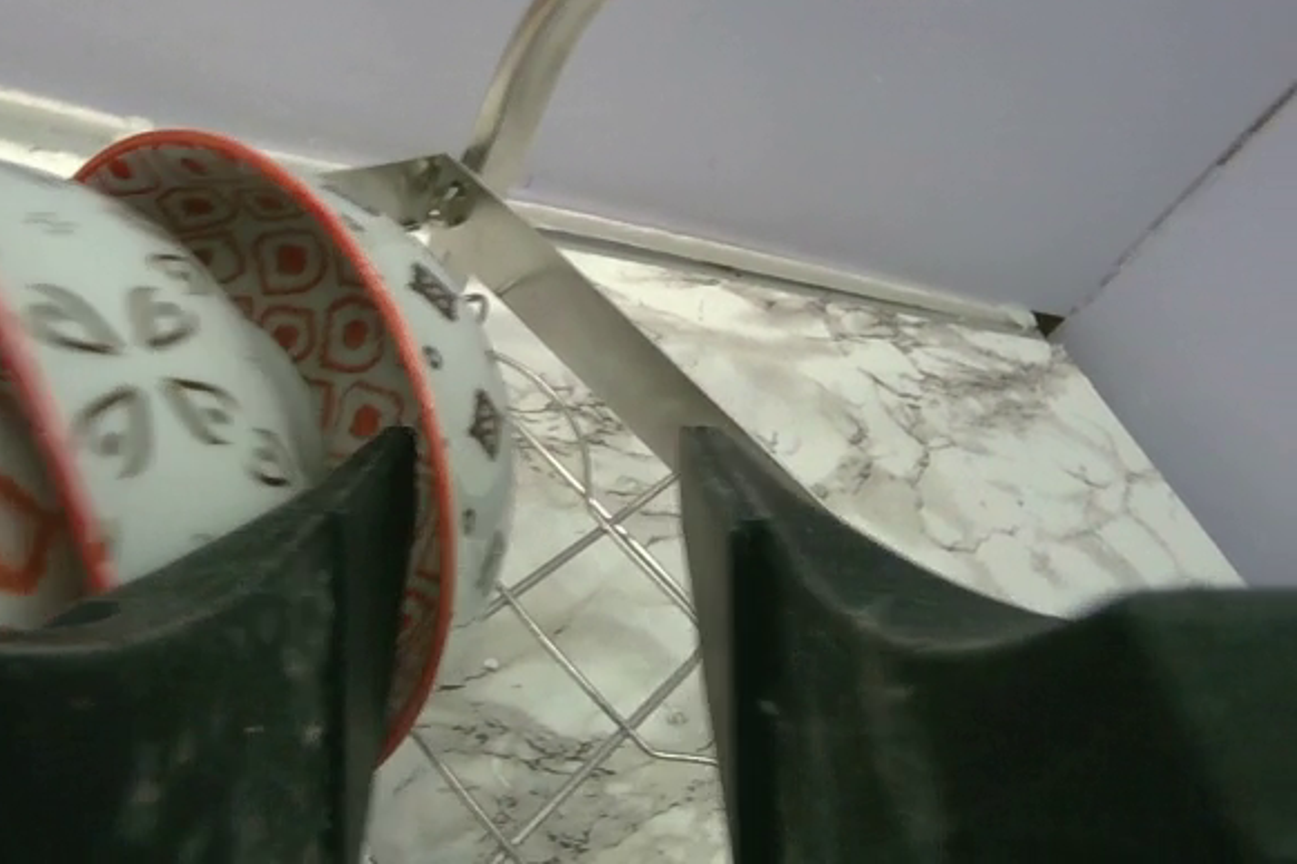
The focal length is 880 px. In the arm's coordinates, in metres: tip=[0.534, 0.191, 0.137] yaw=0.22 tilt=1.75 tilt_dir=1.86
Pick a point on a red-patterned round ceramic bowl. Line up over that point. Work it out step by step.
Red-patterned round ceramic bowl: at (427, 371)
Spot straight below the gripper: (387, 748)
Error right in the picture ~ -0.023 m (as if seen from straight overhead; perspective puts the point's pixel right of the landing spot)
Error up in the picture ~ -0.005 m (as if seen from straight overhead; perspective puts the point's pixel above the landing spot)
Picture right, in the arm's axes = (cos(yaw), sin(yaw)) = (cos(0.22), sin(0.22)) = (0.976, 0.218)
Picture up, in the arm's axes = (-sin(yaw), cos(yaw)) = (-0.218, 0.976)
Move = error right * picture right + error up * picture up = -0.023 * (0.976, 0.218) + (-0.005) * (-0.218, 0.976) = (-0.021, -0.010) m
Target = tip + move = (0.534, 0.191) + (-0.021, -0.010) = (0.513, 0.181) m
Distance to move = sqrt((-0.021)**2 + (-0.010)**2) = 0.023 m
Lined up to begin with (within 0.02 m)? 0.023 >= 0.02, so no
